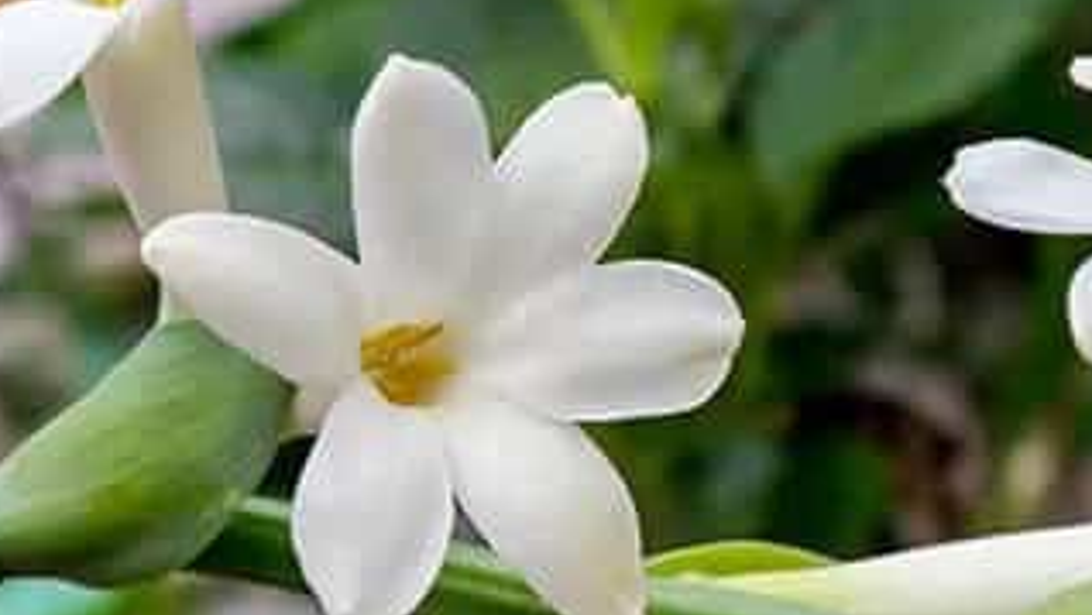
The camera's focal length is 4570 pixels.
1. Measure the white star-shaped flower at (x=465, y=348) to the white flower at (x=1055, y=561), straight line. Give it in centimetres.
5.1
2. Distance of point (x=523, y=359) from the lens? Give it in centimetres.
30.1
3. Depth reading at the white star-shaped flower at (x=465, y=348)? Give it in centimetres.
30.3
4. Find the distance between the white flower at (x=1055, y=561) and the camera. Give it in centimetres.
33.0
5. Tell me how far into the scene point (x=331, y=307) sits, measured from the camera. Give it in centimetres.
29.5
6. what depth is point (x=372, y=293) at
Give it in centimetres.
29.9
